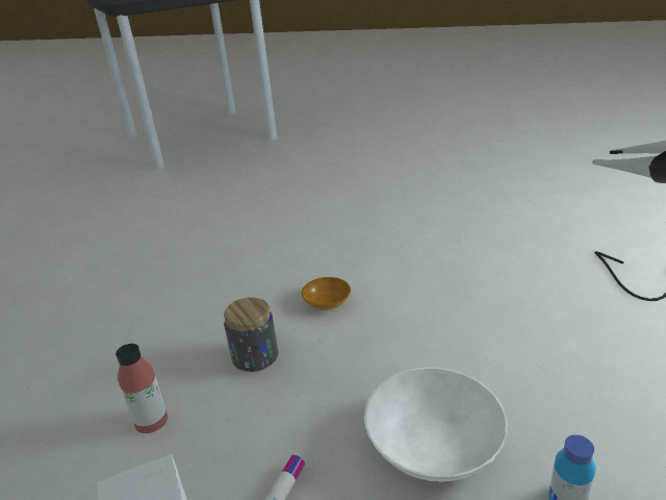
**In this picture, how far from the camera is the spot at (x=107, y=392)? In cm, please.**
87 cm

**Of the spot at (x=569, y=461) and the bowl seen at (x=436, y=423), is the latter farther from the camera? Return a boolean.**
true

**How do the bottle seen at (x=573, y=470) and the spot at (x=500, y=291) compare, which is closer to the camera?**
the bottle seen at (x=573, y=470)

